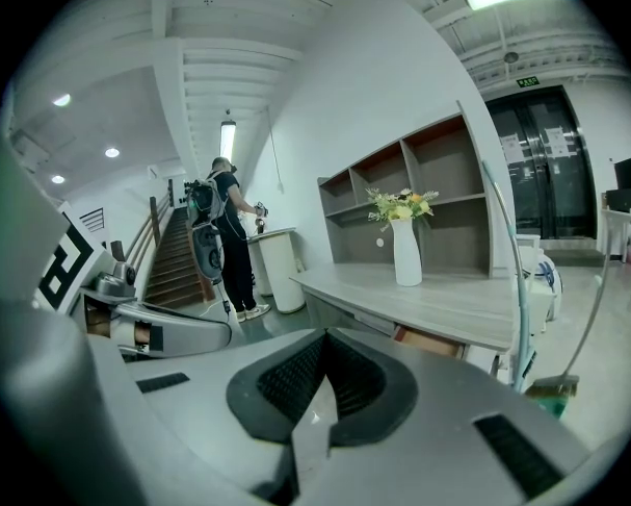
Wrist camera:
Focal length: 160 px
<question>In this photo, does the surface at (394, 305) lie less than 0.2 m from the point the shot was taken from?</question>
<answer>No</answer>
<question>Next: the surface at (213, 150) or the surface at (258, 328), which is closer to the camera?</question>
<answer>The surface at (258, 328), by the look of it.</answer>
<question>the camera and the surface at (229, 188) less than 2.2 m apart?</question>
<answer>Yes</answer>
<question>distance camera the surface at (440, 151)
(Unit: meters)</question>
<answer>Around 0.45 m.</answer>
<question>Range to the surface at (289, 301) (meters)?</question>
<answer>1.41 m or so.</answer>
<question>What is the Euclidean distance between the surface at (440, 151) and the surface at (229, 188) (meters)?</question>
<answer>Close to 1.47 m.</answer>
